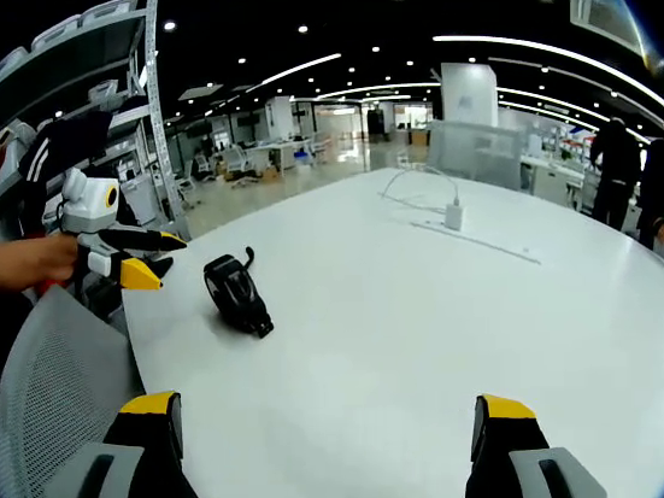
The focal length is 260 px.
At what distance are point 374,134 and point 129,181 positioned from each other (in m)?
5.287

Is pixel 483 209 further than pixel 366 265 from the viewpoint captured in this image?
Yes

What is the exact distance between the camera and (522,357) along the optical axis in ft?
0.709

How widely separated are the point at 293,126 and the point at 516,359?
5804 millimetres

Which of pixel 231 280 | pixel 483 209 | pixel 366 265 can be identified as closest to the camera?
pixel 231 280

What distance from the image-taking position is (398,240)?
0.490m

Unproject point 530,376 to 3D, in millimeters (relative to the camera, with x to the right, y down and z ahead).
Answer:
(220, 133, 190)

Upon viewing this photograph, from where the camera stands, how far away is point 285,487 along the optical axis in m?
0.133

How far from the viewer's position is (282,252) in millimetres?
481

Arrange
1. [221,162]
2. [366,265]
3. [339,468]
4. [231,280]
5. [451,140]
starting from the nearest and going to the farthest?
[339,468]
[231,280]
[366,265]
[451,140]
[221,162]

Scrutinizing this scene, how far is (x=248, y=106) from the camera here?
507.4 centimetres

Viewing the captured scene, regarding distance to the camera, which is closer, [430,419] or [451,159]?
[430,419]

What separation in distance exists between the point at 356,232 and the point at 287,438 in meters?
0.422

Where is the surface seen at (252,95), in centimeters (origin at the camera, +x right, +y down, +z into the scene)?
(-176.8, -352.5, 487.7)

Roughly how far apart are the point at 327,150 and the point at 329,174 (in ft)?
3.685

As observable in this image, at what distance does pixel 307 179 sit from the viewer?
12.995 feet

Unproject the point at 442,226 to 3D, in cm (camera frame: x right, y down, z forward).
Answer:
(24.9, -5.5, 53.9)

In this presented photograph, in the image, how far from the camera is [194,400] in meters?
0.208

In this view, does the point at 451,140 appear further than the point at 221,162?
No

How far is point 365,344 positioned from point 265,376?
116 mm

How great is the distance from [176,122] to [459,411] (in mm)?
6051

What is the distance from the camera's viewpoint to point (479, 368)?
21.9 cm

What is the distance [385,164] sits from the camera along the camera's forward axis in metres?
4.444
